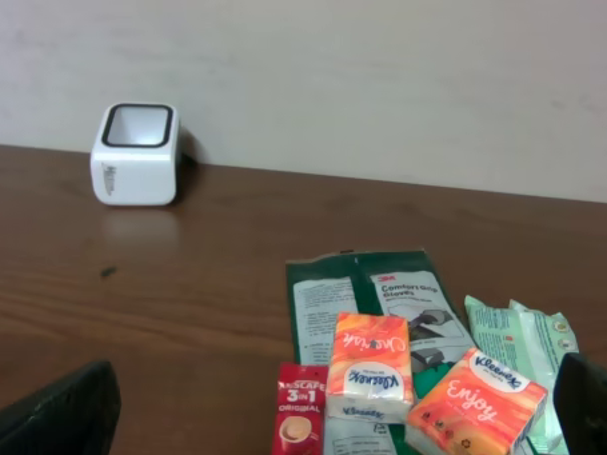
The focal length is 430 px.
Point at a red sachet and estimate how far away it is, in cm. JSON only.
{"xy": [299, 423], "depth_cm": 25.6}
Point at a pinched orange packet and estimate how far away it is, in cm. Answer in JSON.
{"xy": [471, 419], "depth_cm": 23.7}
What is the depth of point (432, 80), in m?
0.549
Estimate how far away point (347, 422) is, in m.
0.262
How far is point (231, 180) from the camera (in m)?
0.579
